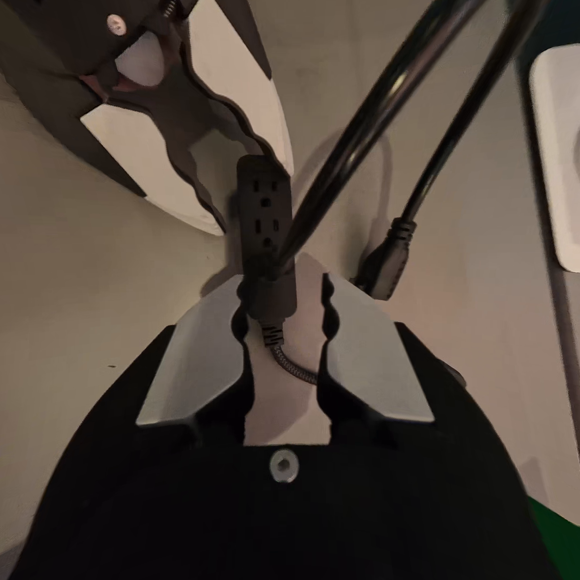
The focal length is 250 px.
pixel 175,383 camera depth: 7.1 cm.
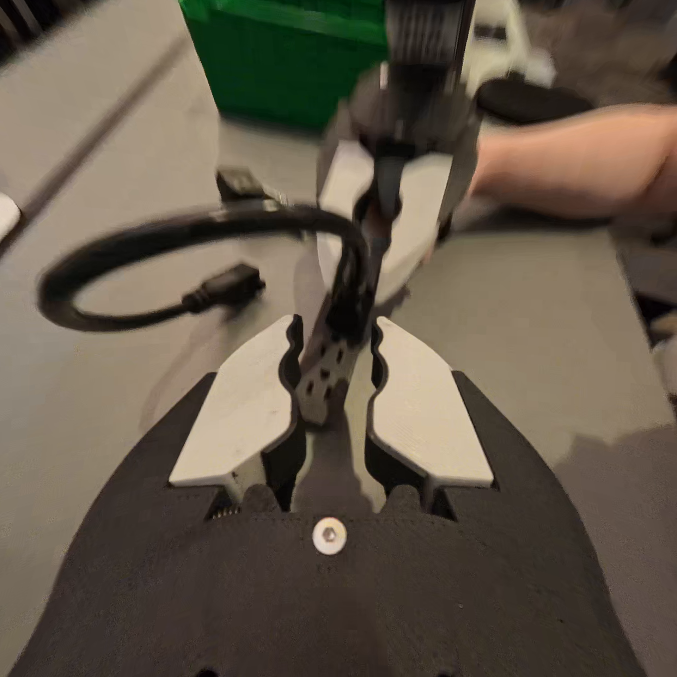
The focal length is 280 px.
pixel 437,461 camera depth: 6.6 cm.
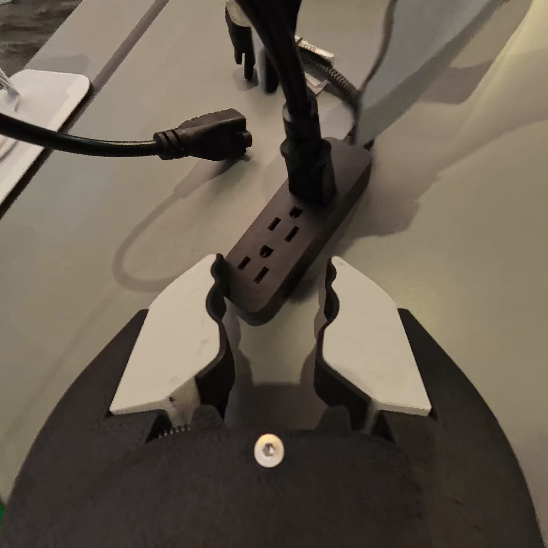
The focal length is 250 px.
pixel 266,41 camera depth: 7.2 cm.
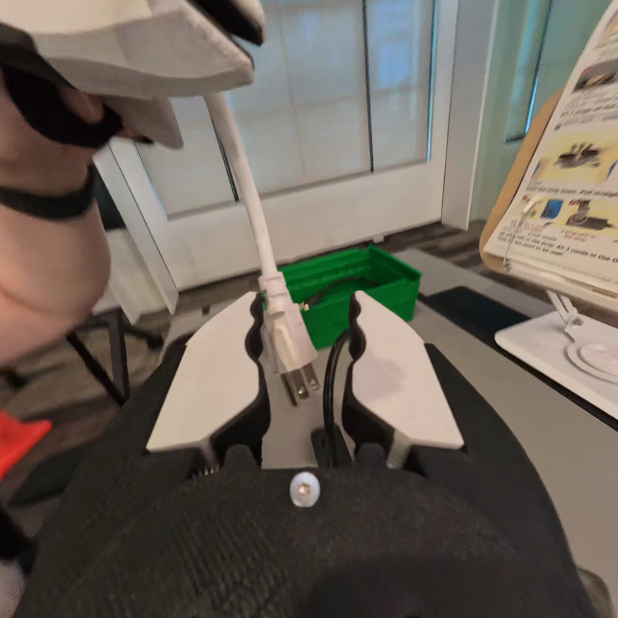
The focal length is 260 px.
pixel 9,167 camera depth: 14.7 cm.
